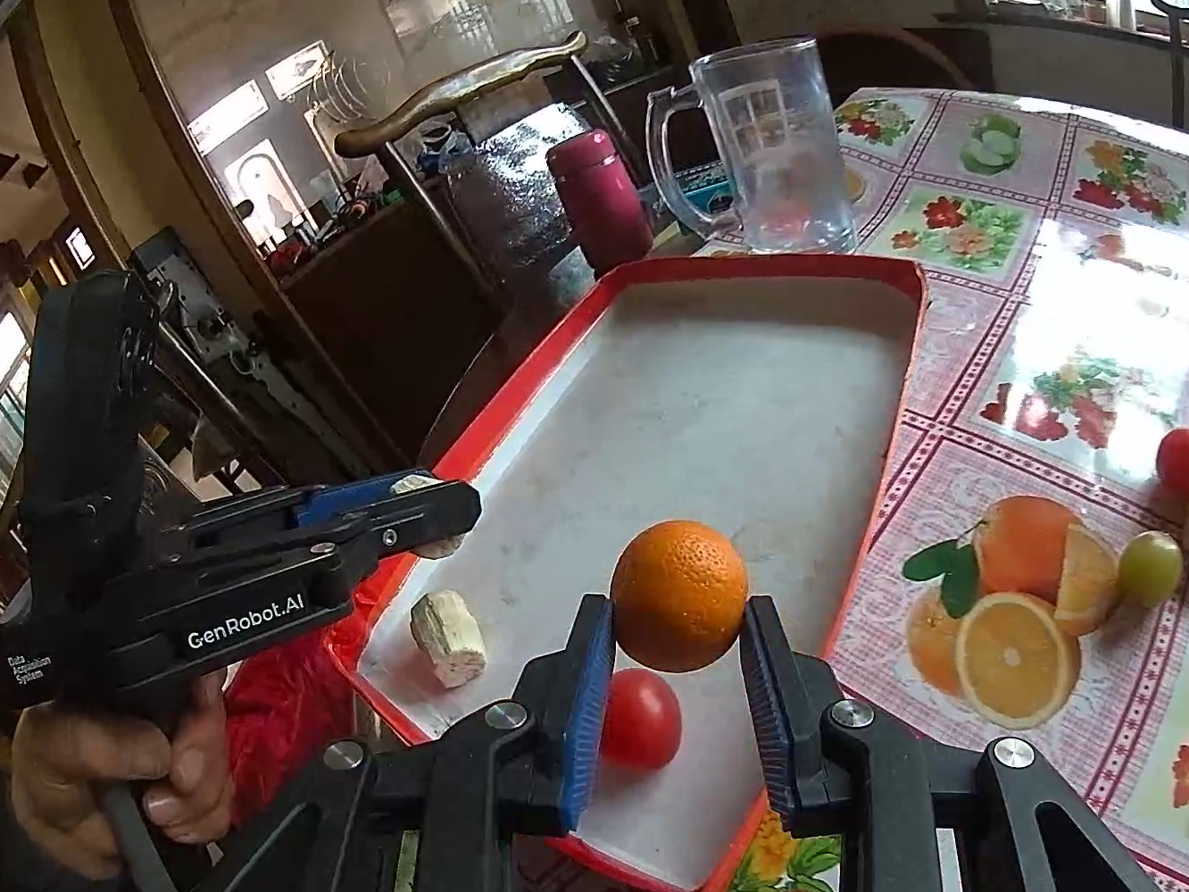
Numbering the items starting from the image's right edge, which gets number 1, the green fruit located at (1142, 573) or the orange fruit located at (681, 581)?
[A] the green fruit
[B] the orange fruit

A

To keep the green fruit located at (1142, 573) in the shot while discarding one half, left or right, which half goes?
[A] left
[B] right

A

